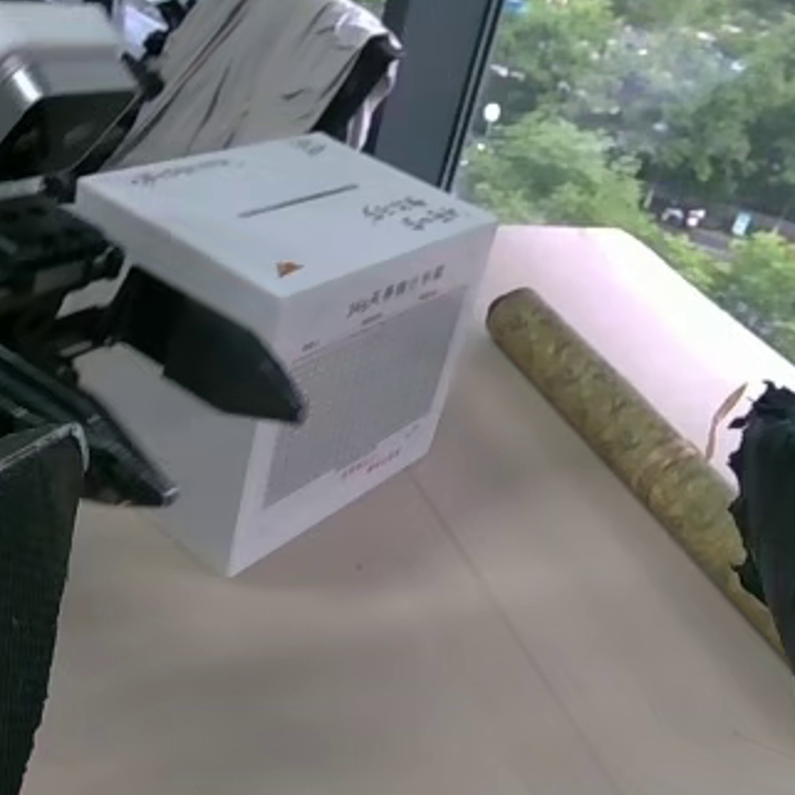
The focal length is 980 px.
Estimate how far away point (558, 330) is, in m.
0.60
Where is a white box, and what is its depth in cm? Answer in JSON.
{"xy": [315, 243], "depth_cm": 39.8}
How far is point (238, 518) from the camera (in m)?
0.41
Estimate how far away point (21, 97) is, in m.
0.24
